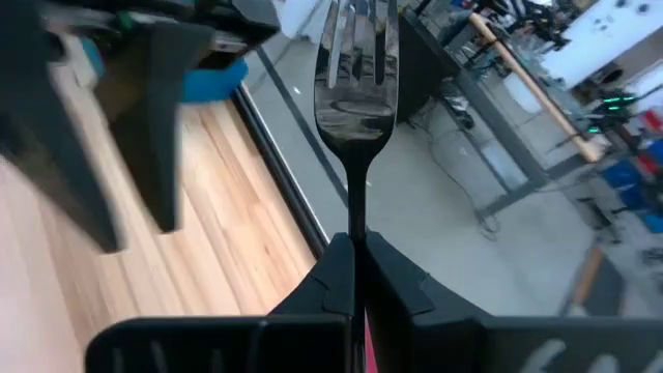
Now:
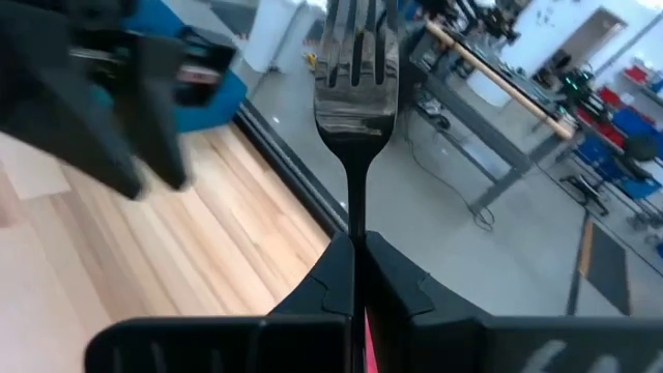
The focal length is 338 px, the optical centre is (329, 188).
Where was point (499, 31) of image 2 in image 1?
[547, 35]
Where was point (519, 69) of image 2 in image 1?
[559, 79]
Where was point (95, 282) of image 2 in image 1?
[52, 248]
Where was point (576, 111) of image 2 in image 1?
[611, 132]
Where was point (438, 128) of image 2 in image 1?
[461, 127]
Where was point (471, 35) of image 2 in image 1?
[516, 34]
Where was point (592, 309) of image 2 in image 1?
hidden
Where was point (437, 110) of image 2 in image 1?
[464, 107]
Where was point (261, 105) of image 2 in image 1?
[284, 70]
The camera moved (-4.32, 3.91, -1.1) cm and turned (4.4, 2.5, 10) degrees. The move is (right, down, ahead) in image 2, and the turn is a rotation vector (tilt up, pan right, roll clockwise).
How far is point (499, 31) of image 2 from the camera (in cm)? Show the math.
Same point in image 1: (547, 35)
Lens distortion: small
Corrected for the turn = (547, 35) rotated by (-4.4, -2.5, -10) degrees = (494, 37)
Parallax in y = 37 - 31 = 6 px, too small to triangulate
Depth: about 265.0 cm
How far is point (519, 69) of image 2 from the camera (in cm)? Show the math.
Same point in image 1: (559, 79)
Lens distortion: small
Corrected for the turn = (559, 79) rotated by (-4.4, -2.5, -10) degrees = (514, 75)
Parallax in y = 75 - 69 = 6 px, too small to triangulate
Depth: about 257.6 cm
